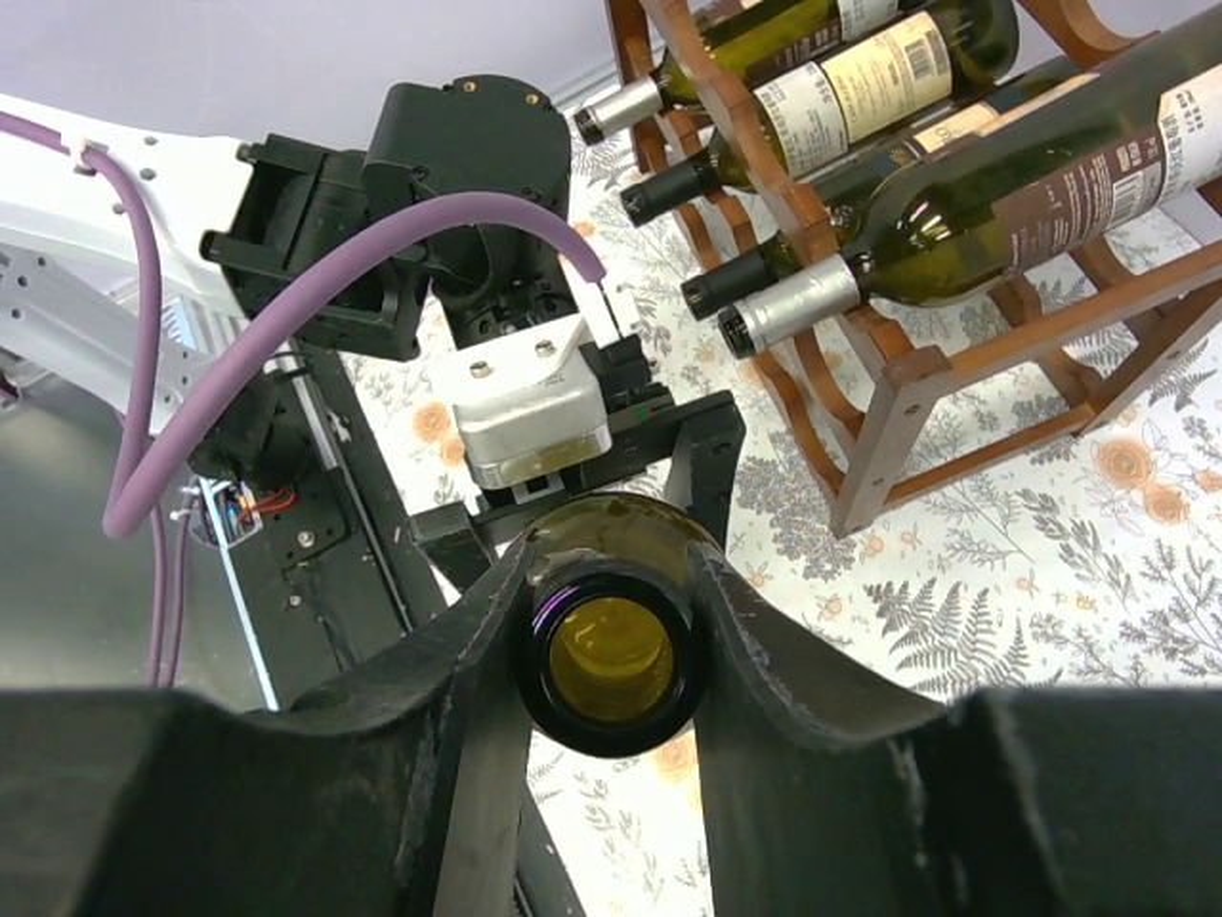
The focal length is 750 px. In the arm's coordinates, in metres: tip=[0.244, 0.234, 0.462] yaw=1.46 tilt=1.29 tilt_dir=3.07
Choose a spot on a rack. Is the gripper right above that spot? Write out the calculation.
Rack: pixel (1138, 297)
Where the gripper would land: (712, 734)
Error right in the image ≈ 0.231 m
Error up in the image ≈ 0.179 m
Image right, in the arm's axes = (cos(yaw), sin(yaw)) = (cos(1.46), sin(1.46)) = (0.111, 0.994)
Image up, in the arm's axes = (-sin(yaw), cos(yaw)) = (-0.994, 0.111)
Move = error right · image right + error up · image up = 0.231 · (0.111, 0.994) + 0.179 · (-0.994, 0.111) = (-0.152, 0.249) m
Target = tip + move = (0.244, 0.234) + (-0.152, 0.249) = (0.092, 0.483) m
Distance to move = √((-0.152)² + 0.249²) = 0.292 m
Lined up (within 0.02 m)? 0.292 ≥ 0.02, so no
